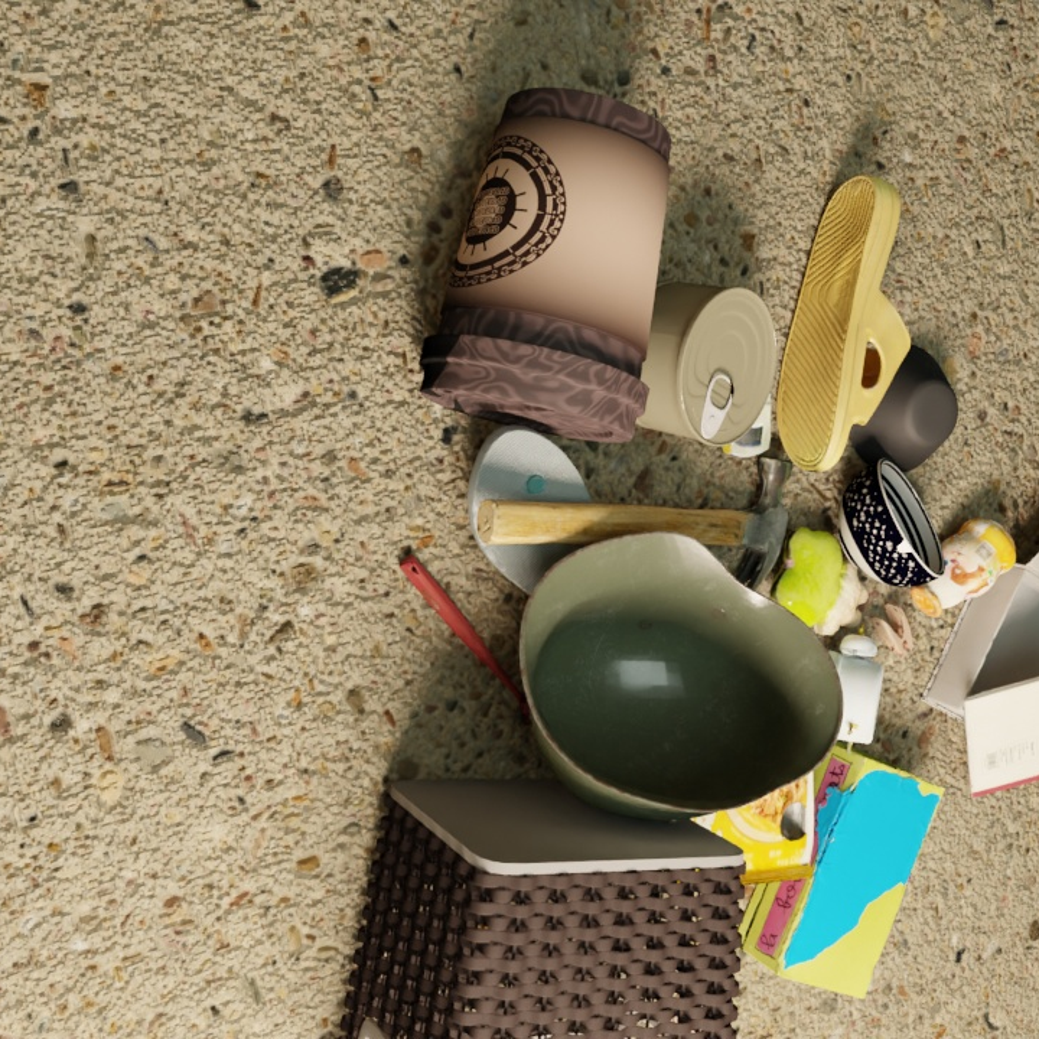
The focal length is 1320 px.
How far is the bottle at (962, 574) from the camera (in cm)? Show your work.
Edge pixels: (917, 608), (1005, 529)
True size across the line of sight: about 11.5 cm
Size in pixels = sqrt((1005 - 917)^2 + (608 - 529)^2) = 118 px
Depth = focal length * true size / size in pixels = 1320 * 11.5 / 118 = 128.6 cm
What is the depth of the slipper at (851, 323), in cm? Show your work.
Edge pixels: (886, 181), (812, 471)
True size across the line of sight: about 26.2 cm
Size in pixels = sqrt((886 - 812)^2 + (471 - 181)^2) = 299 px
Depth = focal length * true size / size in pixels = 1320 * 26.2 / 299 = 115.7 cm
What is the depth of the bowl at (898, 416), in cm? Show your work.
Edge pixels: (938, 362), (866, 463)
True size across the line of sight: about 11.5 cm
Size in pixels = sqrt((938 - 866)^2 + (463 - 362)^2) = 124 px
Depth = focal length * true size / size in pixels = 1320 * 11.5 / 124 = 122.4 cm
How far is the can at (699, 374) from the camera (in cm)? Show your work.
Edge pixels: (707, 286), (707, 444)
True size across the line of sight: about 12.9 cm
Size in pixels = 444 - 286 = 158 px
Depth = focal length * true size / size in pixels = 1320 * 12.9 / 158 = 107.8 cm
